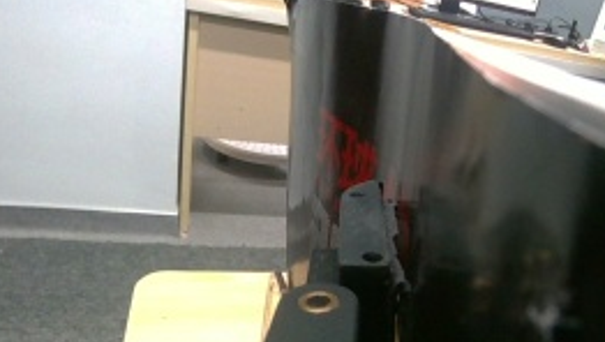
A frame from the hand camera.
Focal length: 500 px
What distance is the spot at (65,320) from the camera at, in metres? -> 1.22 m
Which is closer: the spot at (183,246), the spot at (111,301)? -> the spot at (111,301)
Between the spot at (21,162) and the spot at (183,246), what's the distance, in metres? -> 0.49 m
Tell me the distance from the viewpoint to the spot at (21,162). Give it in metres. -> 1.48 m
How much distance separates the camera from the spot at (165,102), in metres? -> 1.46 m
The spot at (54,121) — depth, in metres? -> 1.44 m
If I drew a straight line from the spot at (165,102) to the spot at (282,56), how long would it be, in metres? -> 0.35 m
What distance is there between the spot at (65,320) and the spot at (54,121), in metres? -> 0.54 m
